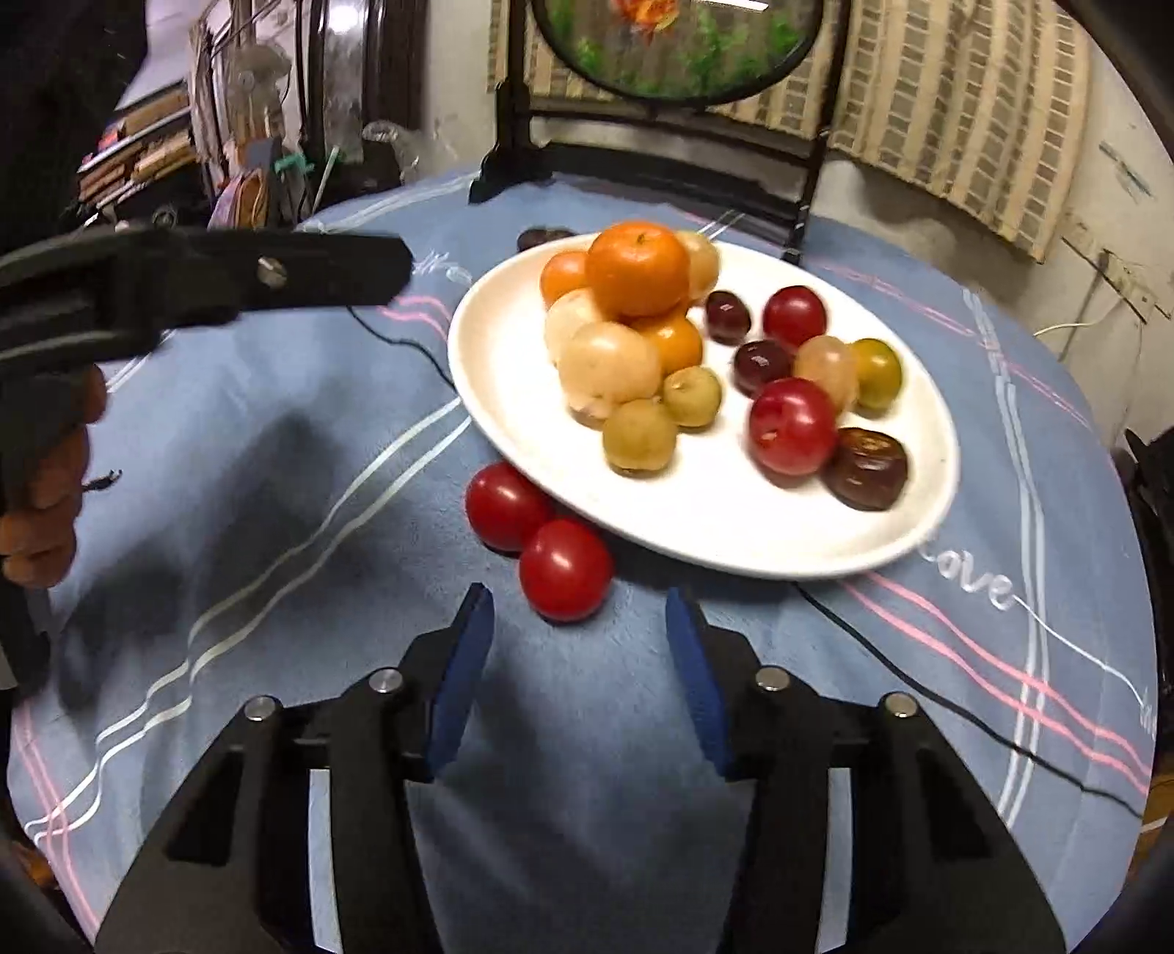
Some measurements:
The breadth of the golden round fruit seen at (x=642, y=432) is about 27 millimetres.
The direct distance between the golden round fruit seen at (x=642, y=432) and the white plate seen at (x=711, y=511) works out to 40 millimetres.
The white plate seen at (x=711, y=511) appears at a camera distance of 164 millimetres.
